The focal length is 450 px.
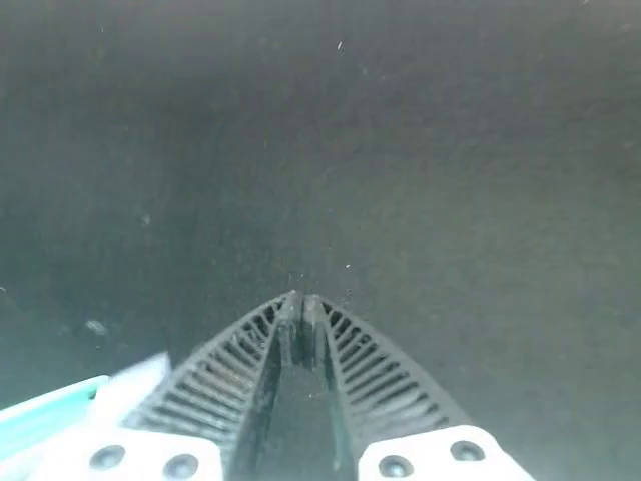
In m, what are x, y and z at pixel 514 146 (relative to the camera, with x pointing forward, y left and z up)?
(0.223, -0.090, 0.046)

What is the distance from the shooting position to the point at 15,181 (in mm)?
256

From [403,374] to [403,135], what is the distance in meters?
0.160

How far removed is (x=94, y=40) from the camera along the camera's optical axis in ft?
0.901

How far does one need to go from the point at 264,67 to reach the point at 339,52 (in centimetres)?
4.2

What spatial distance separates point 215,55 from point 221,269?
4.94 inches

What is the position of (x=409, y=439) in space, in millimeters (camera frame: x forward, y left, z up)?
(77, -13, -34)

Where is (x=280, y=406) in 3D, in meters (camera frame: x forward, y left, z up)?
(0.205, 0.023, -0.075)

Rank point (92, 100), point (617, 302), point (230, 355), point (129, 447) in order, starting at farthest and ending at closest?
point (92, 100) → point (617, 302) → point (230, 355) → point (129, 447)

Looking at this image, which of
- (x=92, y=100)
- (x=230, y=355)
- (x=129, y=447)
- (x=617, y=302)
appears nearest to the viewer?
(x=129, y=447)

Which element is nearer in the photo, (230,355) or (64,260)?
(230,355)

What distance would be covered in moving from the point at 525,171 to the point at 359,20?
0.124 m

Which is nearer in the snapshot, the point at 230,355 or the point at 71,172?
the point at 230,355

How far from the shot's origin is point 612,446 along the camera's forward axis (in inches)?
7.30

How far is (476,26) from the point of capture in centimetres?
24.3

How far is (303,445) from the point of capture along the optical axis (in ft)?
0.657

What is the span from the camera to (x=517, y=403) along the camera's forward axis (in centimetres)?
19.4

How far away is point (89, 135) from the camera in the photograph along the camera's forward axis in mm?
257

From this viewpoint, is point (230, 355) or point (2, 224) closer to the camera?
point (230, 355)

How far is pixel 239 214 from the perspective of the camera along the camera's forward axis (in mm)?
233

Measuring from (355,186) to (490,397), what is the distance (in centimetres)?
11.5

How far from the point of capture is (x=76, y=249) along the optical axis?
24.0 cm

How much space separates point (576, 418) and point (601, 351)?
0.031m
